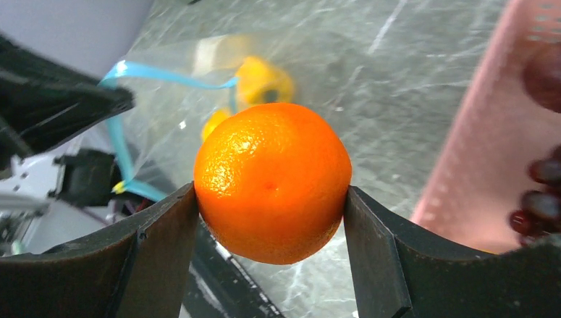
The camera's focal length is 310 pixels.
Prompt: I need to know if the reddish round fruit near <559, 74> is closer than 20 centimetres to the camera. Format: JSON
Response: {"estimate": false}

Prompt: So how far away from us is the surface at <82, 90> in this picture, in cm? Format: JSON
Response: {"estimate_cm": 22.6}

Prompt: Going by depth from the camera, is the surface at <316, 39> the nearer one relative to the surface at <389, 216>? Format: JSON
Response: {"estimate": false}

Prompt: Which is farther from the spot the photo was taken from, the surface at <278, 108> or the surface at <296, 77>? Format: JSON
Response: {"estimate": "surface at <296, 77>"}

